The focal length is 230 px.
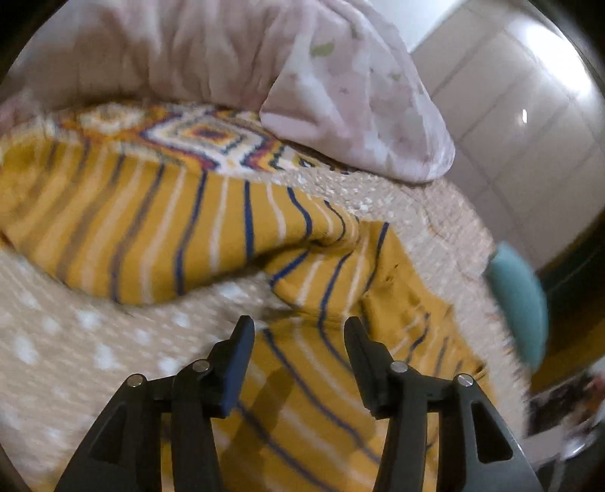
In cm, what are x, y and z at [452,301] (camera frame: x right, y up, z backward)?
(23.8, -6.4, -30.1)

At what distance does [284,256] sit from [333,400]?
0.348ft

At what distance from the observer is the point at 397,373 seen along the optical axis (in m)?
0.066

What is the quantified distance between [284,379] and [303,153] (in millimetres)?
279

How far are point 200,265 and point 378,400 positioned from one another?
0.113 m

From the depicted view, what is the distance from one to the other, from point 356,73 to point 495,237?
75.29 inches

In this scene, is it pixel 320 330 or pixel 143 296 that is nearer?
pixel 143 296

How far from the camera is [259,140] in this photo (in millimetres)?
265

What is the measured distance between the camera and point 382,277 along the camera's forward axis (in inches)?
7.89

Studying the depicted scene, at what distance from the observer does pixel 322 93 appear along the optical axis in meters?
0.275

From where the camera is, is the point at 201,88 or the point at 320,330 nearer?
the point at 320,330

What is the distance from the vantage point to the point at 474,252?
54.7 cm

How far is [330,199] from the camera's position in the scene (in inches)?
10.23

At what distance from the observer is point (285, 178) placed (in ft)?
0.780

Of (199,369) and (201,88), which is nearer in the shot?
(199,369)

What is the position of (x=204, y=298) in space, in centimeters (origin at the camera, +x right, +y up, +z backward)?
(-5.9, -2.4, -13.5)

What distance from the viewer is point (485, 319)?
13.85 inches
